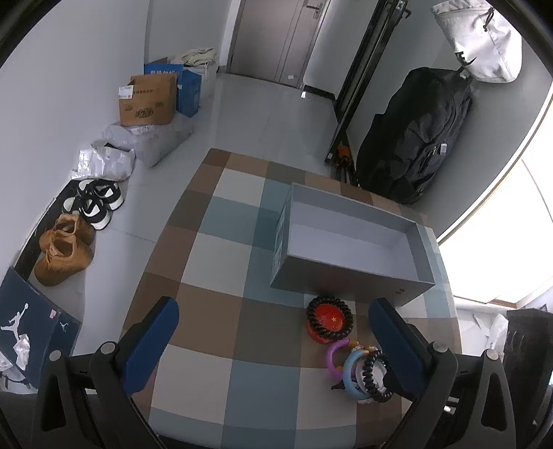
1. Pixel <240, 174> is how far from the camera?
The camera is 321 millimeters from pixel <240, 174>.
2. In this picture, how far from the camera is pixel <265, 197>?
About 305 millimeters from the camera.
3. Find the distance between pixel <236, 146> and the camera.
Depth: 1115 millimeters.
4. How far is pixel <134, 147> from where the picture was taken?
Its depth is about 818 millimeters.
5. How much distance lies between pixel <240, 174> and pixel <134, 147>, point to point?
That's roughly 818 millimeters.
6. How far into the scene is pixel <311, 224>, counting from the camera?
Roughly 282 millimeters.
7. please estimate depth for pixel <97, 151>
Close to 666 millimeters.
8. Tell me the distance between the camera and pixel <299, 150>.
Maybe 1237 millimeters.
